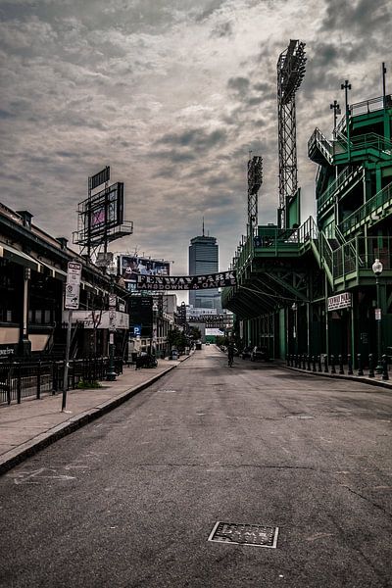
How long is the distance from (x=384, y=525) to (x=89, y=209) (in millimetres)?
40074

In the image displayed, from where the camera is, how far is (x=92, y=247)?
44.2m

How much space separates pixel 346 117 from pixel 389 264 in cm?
1424

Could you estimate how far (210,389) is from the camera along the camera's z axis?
18.9 m

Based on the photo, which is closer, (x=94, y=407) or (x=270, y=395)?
(x=94, y=407)

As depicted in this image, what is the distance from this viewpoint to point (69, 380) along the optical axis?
17625mm

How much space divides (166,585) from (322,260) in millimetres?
31908

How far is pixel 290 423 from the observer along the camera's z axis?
1010cm

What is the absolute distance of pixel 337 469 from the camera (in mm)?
6434

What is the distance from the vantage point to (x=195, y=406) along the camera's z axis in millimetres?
13469

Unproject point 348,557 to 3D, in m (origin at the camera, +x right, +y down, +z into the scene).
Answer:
(1.13, 1.95, 3.89)

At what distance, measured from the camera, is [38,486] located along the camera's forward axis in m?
5.91

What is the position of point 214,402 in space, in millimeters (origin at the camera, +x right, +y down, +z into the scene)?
(496, 2963, 14320)

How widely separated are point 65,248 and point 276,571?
28.9 m

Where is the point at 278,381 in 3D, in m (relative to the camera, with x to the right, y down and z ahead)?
(3.56, 3.77, 22.47)

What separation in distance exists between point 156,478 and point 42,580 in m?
2.66

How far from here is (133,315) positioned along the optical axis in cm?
5638

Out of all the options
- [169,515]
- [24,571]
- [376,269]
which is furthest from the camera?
[376,269]

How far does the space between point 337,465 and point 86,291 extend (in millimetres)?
30350

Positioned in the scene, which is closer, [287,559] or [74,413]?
[287,559]

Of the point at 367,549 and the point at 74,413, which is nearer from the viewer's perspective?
the point at 367,549

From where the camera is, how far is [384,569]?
3.67 metres

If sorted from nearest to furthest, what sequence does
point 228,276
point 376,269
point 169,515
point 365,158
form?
point 169,515, point 376,269, point 365,158, point 228,276
